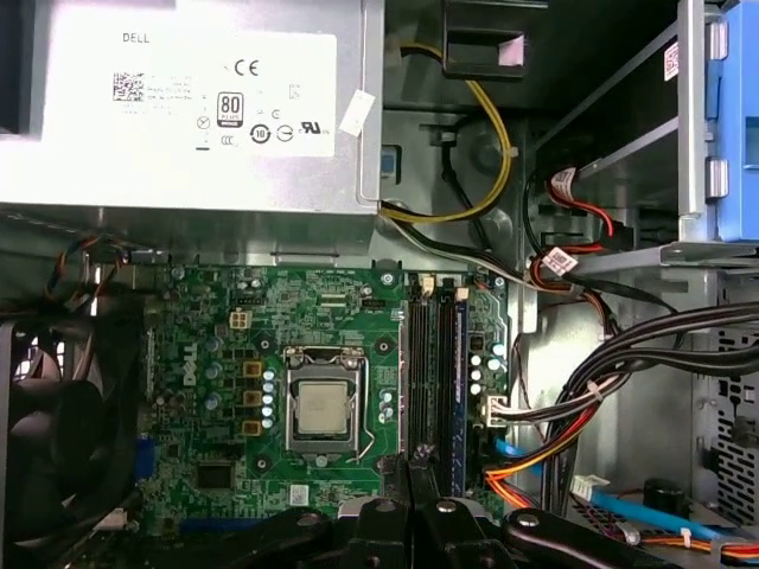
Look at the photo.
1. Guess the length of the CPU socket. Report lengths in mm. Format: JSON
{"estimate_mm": 66}
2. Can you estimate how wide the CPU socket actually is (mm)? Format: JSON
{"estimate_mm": 45}
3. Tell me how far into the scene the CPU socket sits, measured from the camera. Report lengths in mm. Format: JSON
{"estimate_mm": 294}
